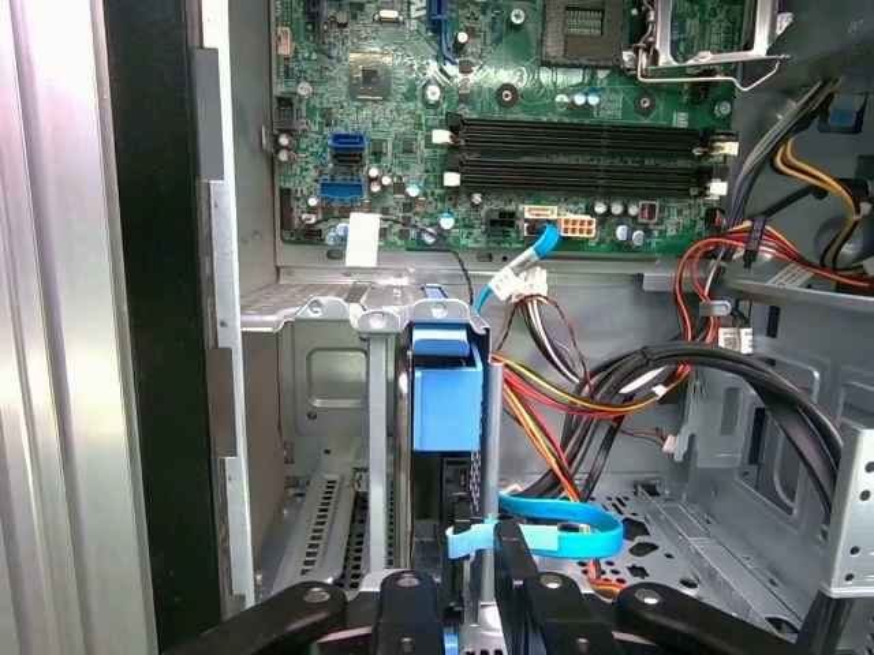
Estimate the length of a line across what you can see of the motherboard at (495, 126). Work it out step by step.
Actual span ≈ 24.5 cm
Edge pixels: (273, 126), (729, 126)
Span in the image = 729 - 273 = 456 px
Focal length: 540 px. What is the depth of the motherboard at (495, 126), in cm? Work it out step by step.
Distance = focal length × actual span / span in the image = 540 × 24.5 / 456 = 29.0 cm
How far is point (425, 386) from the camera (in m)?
0.17
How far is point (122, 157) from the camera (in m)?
0.13
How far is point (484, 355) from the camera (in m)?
0.17
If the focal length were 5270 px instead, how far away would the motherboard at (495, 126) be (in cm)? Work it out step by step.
Distance = focal length × actual span / span in the image = 5270 × 24.5 / 456 = 283.1 cm
